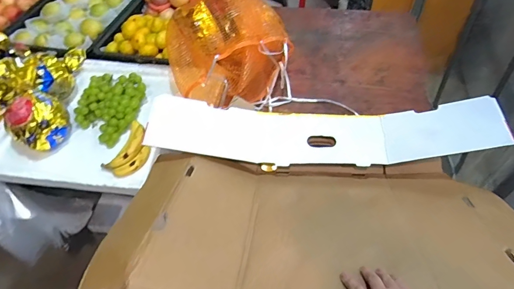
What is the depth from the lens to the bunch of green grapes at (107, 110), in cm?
101.5
